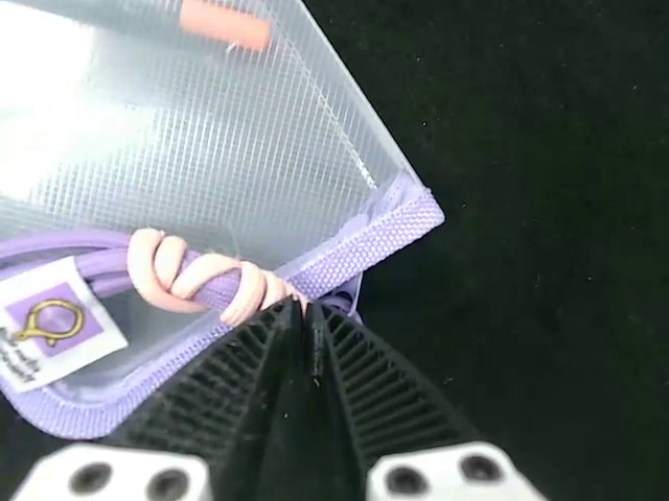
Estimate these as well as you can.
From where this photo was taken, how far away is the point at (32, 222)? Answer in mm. 149 mm
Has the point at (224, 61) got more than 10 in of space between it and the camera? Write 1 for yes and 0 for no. 0
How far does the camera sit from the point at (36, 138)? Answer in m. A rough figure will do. 0.15 m
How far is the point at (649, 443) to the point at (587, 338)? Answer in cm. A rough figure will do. 5 cm
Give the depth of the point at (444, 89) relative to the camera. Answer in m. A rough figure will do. 0.17 m
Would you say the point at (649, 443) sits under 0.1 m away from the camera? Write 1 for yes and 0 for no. 0
